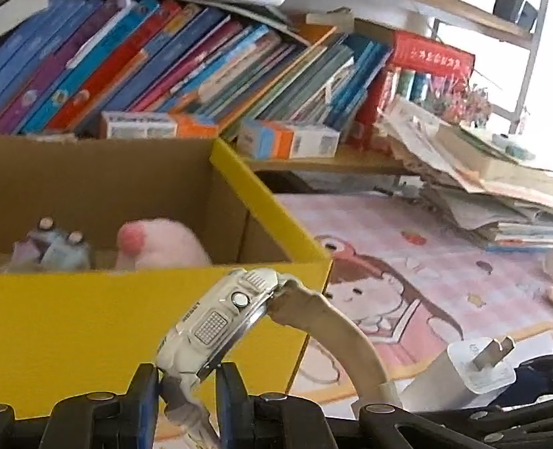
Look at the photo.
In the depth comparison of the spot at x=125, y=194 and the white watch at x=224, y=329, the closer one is the white watch at x=224, y=329.
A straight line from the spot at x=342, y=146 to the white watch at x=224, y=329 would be 71.0 cm long.
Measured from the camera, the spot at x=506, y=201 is 67.1 cm away.
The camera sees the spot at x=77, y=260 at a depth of 34.4 cm.
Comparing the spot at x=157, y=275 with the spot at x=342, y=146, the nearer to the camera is the spot at x=157, y=275.
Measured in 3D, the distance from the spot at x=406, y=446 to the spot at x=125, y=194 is 39.6 cm.
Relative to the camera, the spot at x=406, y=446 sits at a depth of 7.9 cm.
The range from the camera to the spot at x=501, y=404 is 21.3 cm.
